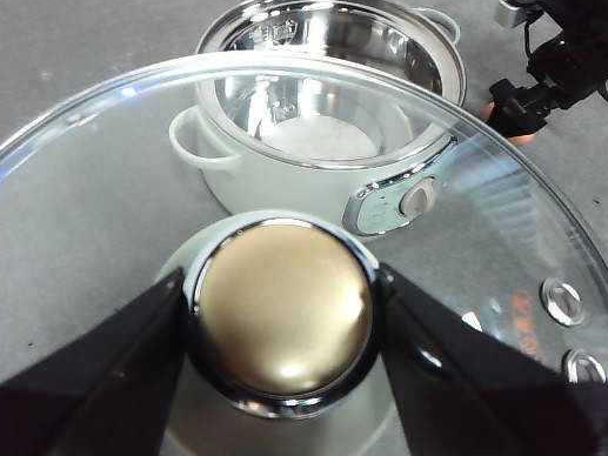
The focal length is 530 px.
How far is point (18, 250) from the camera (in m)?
0.500
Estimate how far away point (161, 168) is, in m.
0.565
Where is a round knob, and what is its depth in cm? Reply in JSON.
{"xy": [285, 302], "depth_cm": 10.6}
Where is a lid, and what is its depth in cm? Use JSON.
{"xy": [65, 227], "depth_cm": 51.7}
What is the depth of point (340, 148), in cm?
53.2
